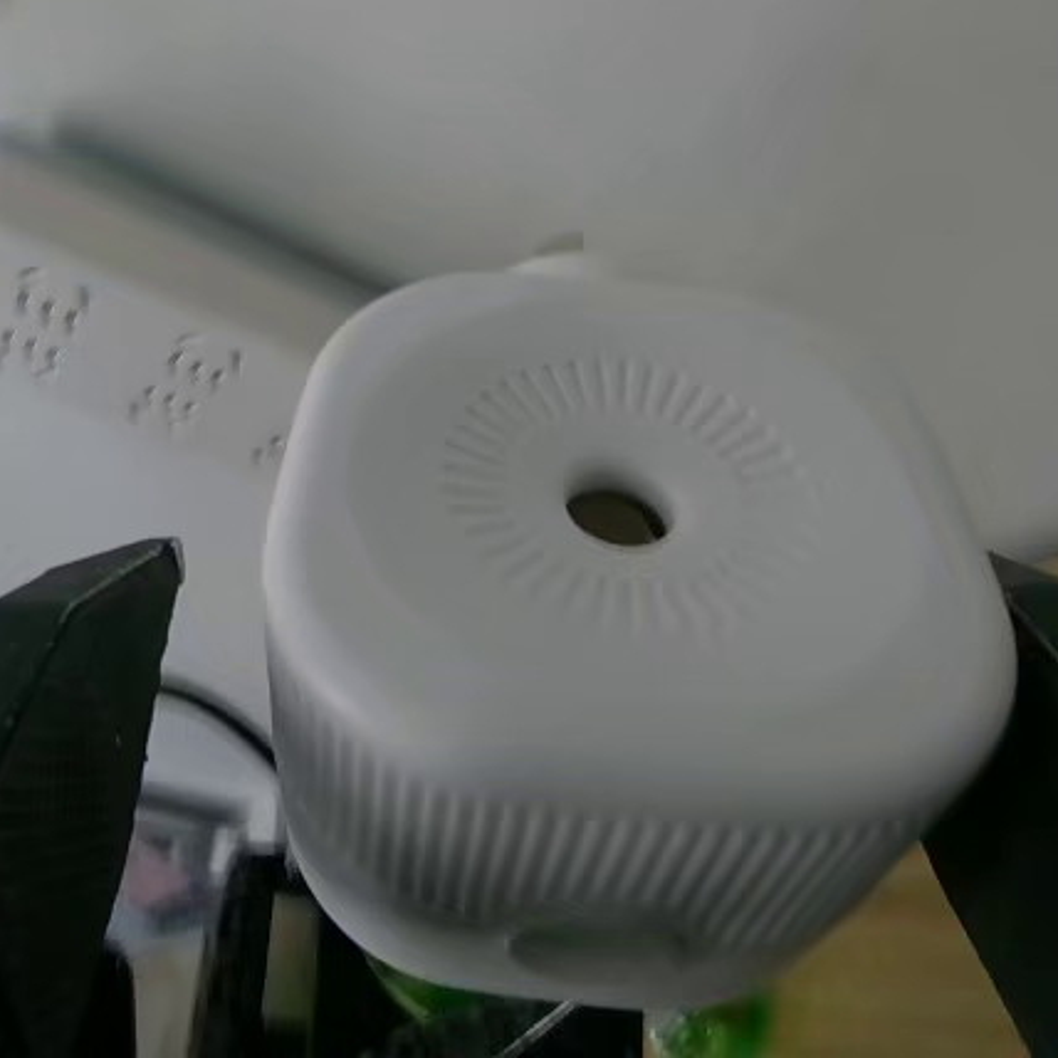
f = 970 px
Judging by the image, how wide do you think the mosquito repellent heater is? A rough figure will do. Tell me briefly.
Answer:
The real-world width of the mosquito repellent heater is close to 0.05 m.
